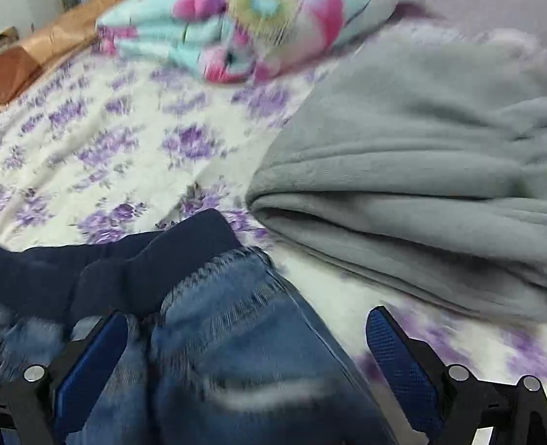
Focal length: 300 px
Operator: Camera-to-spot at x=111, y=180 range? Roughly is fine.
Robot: about 233 mm
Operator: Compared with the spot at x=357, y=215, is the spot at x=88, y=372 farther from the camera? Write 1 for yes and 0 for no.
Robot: 0
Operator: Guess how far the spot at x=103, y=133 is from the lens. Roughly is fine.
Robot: about 282 mm
